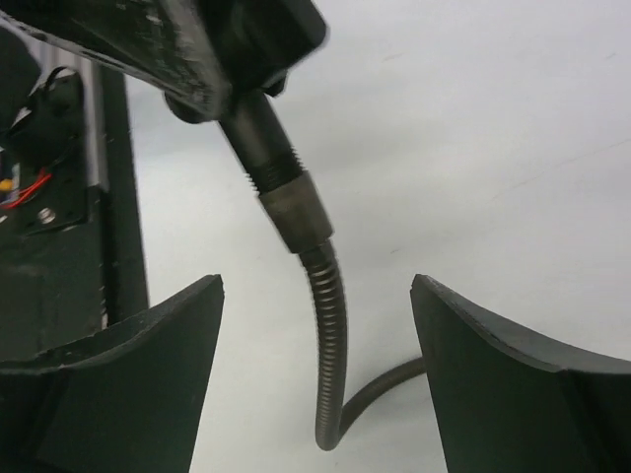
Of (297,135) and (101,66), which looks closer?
(297,135)

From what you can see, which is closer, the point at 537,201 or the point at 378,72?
the point at 537,201

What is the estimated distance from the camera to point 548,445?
0.210ft

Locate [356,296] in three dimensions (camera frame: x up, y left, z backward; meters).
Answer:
(-0.052, -0.033, -0.353)

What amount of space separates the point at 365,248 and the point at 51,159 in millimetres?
340

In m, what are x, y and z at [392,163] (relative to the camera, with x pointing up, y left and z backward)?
(0.080, -0.076, -0.403)

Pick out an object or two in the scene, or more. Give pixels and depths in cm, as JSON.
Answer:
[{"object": "ribbed dark grey hose", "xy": [330, 346], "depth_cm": 17.3}]

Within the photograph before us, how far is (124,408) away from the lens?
0.248 feet

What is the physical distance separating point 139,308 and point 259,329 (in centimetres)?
11.9

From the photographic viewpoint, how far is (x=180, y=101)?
0.428 feet

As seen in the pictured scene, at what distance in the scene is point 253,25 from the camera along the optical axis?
0.383ft

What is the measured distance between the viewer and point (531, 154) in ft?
1.297

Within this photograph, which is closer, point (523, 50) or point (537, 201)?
point (537, 201)

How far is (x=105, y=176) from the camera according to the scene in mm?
423

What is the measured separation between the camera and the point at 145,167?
422 millimetres

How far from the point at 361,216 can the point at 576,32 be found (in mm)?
348

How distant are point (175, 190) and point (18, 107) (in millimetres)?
150

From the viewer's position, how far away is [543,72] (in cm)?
43.2
